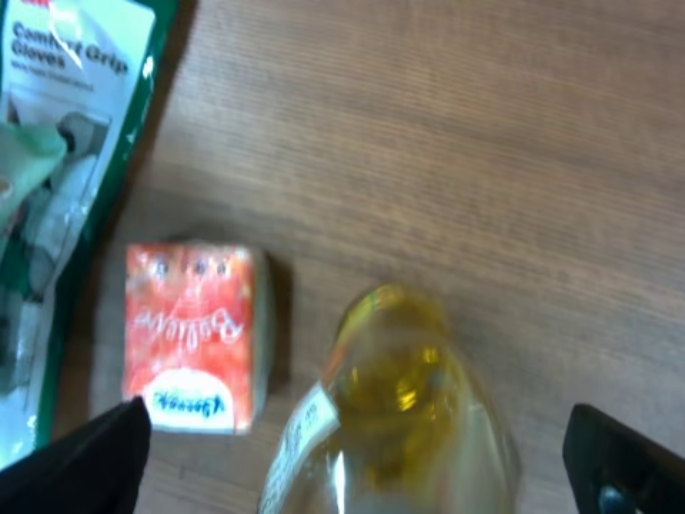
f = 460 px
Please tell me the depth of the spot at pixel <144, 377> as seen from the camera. 7.4 in.
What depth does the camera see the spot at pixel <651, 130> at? 7.3 in.
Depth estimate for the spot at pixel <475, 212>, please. 7.7 in.
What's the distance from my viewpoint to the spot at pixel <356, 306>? 8.0 in.
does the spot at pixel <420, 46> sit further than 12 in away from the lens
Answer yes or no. No.
